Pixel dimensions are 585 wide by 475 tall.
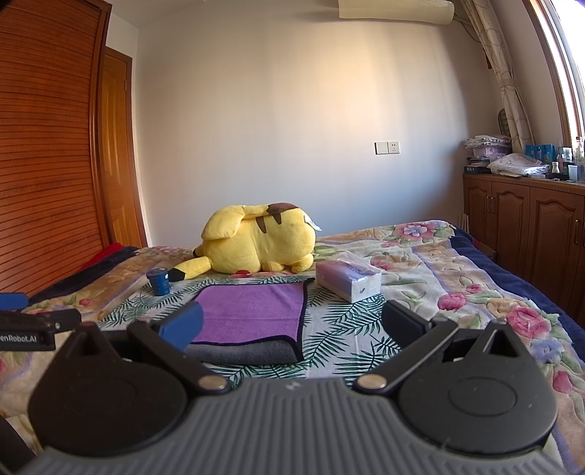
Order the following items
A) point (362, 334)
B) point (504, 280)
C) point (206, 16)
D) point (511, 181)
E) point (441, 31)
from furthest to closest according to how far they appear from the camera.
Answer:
point (206, 16), point (441, 31), point (511, 181), point (504, 280), point (362, 334)

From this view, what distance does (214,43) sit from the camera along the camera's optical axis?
63.91 inches

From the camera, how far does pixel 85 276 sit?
0.761 metres

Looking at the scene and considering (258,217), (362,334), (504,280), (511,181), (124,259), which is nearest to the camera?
(362,334)

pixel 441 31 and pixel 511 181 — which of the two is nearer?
pixel 511 181

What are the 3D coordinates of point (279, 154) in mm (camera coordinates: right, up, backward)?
(-100, 592, -1801)

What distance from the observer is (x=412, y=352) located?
68 millimetres

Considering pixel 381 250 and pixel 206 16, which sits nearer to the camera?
pixel 381 250

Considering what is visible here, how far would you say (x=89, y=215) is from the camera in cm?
90.3

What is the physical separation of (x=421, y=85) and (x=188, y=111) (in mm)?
1728

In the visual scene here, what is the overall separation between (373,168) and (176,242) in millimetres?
1604

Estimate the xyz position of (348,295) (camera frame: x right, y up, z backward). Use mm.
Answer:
(119, -121, -573)

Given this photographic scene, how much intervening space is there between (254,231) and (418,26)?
2003 mm

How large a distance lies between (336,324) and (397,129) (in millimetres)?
1620

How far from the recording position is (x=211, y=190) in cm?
191.6

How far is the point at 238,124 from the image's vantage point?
1.774 meters

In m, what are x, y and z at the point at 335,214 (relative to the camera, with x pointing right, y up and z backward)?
(0.286, 0.179, -1.865)

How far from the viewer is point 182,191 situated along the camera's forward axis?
1.939 meters

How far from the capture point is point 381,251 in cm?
92.6

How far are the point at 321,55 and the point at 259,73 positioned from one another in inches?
18.25

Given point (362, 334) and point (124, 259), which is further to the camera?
point (124, 259)

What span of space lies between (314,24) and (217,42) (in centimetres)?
74.9

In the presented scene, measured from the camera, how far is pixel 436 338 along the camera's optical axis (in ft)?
0.240
